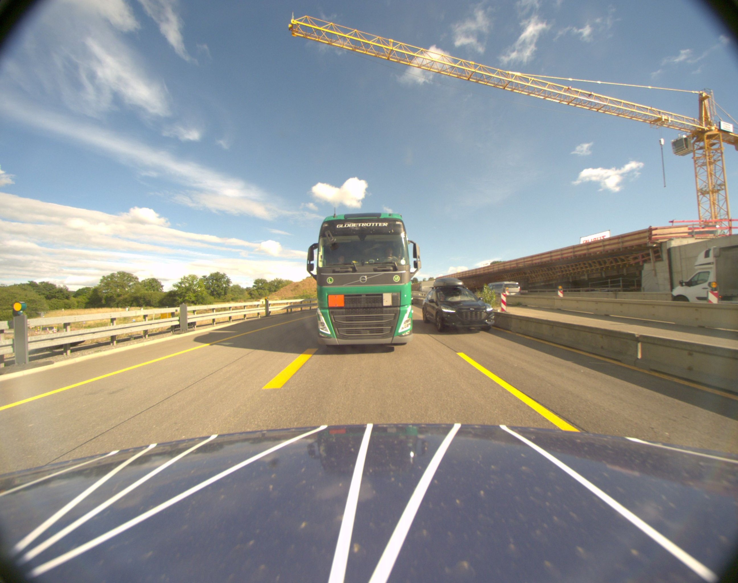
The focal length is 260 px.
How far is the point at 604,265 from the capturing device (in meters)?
28.3

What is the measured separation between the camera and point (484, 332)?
9.65 meters

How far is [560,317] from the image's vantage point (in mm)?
13255

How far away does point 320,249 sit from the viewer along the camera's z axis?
6579 millimetres

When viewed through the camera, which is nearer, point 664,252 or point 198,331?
point 198,331

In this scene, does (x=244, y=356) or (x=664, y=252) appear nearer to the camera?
(x=244, y=356)

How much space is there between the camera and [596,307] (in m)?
13.1

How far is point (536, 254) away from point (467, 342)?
35158mm

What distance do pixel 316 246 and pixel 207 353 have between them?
4.83 m

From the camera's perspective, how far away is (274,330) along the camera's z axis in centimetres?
1203

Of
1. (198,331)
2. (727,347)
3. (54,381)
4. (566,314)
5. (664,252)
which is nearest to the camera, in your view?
(54,381)

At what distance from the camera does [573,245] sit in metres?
29.7

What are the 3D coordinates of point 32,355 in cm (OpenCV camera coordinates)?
(-795, 145, 609)

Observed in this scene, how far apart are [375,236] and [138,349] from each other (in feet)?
27.9

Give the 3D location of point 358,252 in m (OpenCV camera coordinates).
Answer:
(-0.34, -1.26, 7.75)

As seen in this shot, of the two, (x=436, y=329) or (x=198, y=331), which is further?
(x=198, y=331)

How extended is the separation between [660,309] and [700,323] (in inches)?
55.1

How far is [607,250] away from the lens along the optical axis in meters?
25.6

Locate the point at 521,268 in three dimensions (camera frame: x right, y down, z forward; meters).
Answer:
(23.46, -4.06, 40.33)

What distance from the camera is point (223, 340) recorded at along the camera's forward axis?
9909mm

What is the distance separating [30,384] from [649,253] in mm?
39235

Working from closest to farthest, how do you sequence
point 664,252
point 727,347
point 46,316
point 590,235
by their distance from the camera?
1. point 727,347
2. point 664,252
3. point 590,235
4. point 46,316

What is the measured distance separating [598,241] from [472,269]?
30003 millimetres
